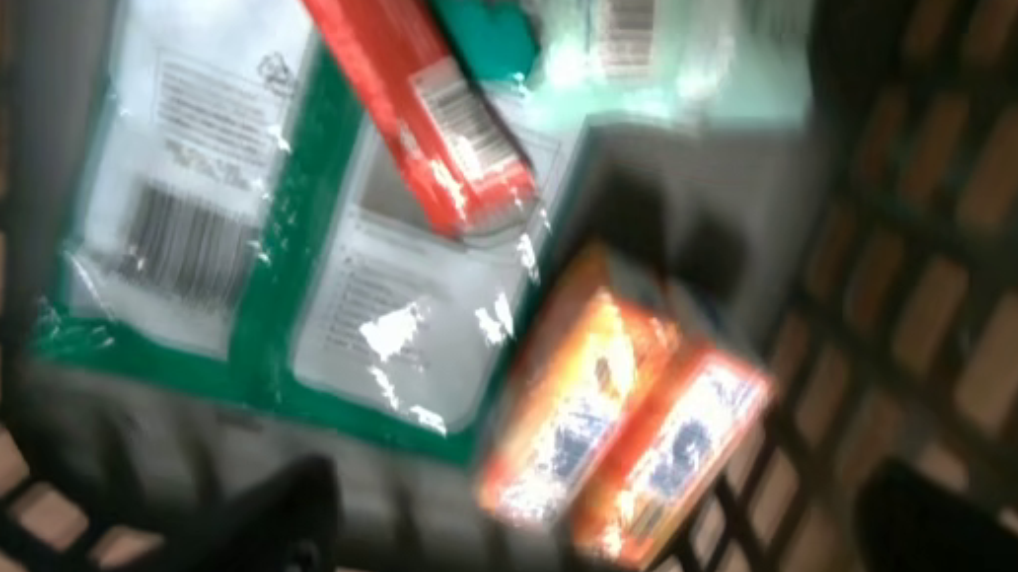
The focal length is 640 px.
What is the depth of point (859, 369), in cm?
17.4
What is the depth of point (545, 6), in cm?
17.2
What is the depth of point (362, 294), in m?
0.204
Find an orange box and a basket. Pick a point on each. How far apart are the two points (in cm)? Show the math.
Orange box: at (675, 442), depth ≈ 18.3 cm
Basket: at (987, 223), depth ≈ 14.4 cm
Difference in the image plane ≈ 8.9 cm
Depth difference = 18.3 − 14.4 = 3.9 cm
Straight-line distance = √(difference in the image plane² + depth difference²) = √(8.9² + 3.9²) = 9.7 cm
